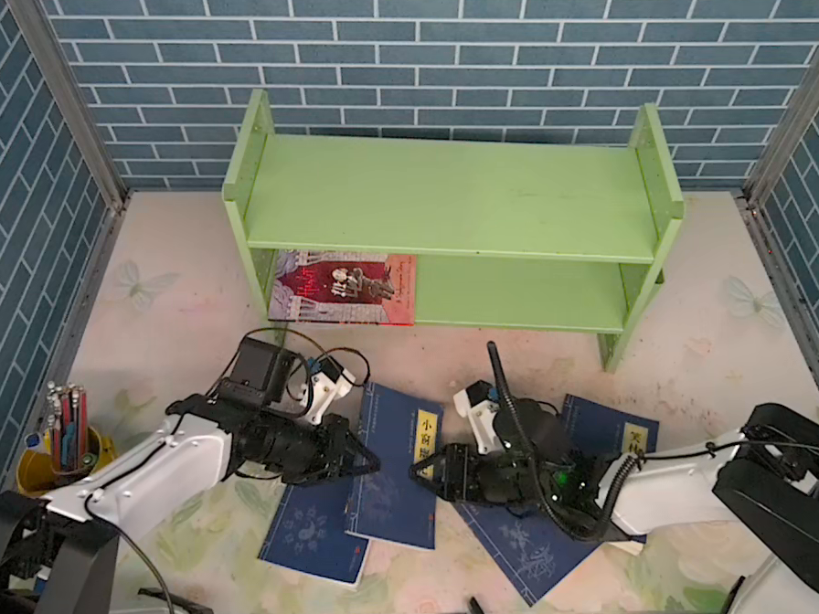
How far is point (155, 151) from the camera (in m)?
1.226
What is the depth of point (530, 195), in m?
0.858
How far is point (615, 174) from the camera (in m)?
0.886
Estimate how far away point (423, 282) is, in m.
0.956
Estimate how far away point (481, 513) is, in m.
0.859
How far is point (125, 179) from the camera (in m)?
1.280
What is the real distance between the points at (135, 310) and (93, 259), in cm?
20.1
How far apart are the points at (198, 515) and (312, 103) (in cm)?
65.9
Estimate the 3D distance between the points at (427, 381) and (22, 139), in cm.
70.2
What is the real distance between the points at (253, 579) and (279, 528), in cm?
6.4
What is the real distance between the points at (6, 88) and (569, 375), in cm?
91.5
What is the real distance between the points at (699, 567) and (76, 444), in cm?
77.6
